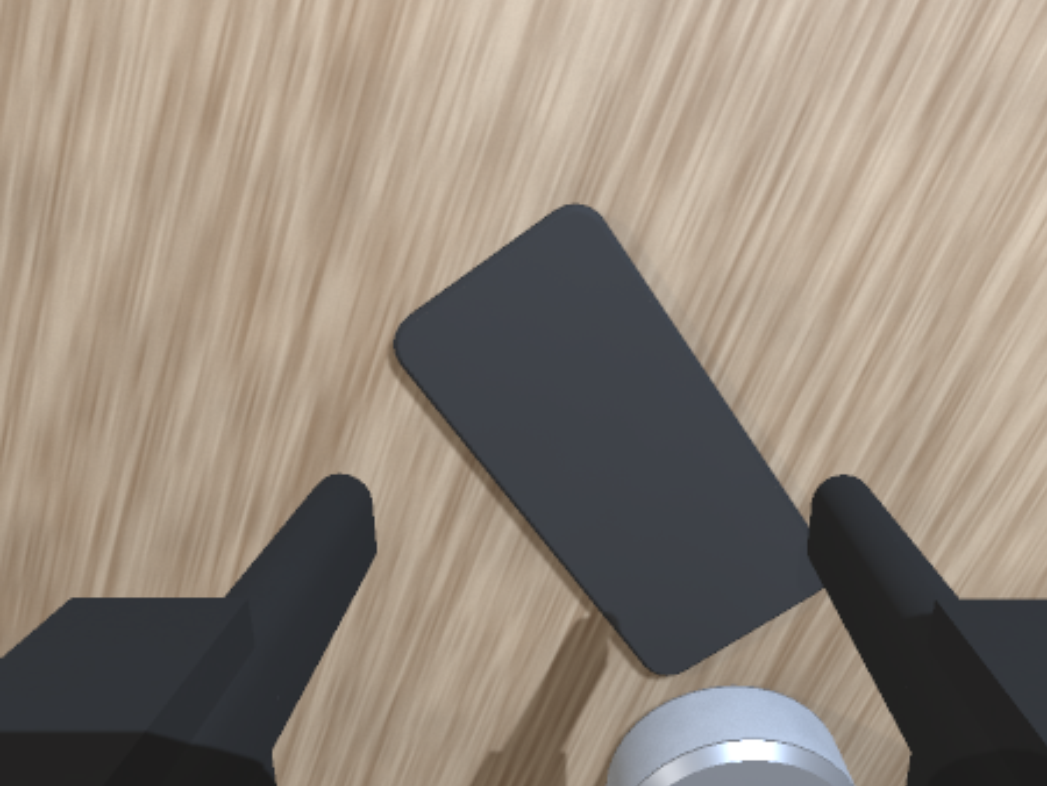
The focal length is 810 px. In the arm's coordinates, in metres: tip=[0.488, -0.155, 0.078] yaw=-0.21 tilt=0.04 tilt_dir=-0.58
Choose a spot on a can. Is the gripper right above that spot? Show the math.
Can: pixel (738, 780)
Where the gripper would land: (579, 379)
Offset right in the image ≈ 0.049 m
Offset up in the image ≈ -0.123 m
Image right, in the arm's axes = (cos(yaw), sin(yaw)) = (cos(-0.21), sin(-0.21)) = (0.978, -0.208)
Image up, in the arm's axes = (-sin(yaw), cos(yaw)) = (0.208, 0.978)
Move = offset right * image right + offset up * image up = 0.049 * (0.978, -0.208) + (-0.123) * (0.208, 0.978) = (0.022, -0.130) m
New position = tip + move = (0.488, -0.155) + (0.022, -0.130) = (0.510, -0.285) m
Distance to move = sqrt(0.022^2 + (-0.130)^2) = 0.132 m
Lined up (within 0.02 m)? 0.132 >= 0.02, so no
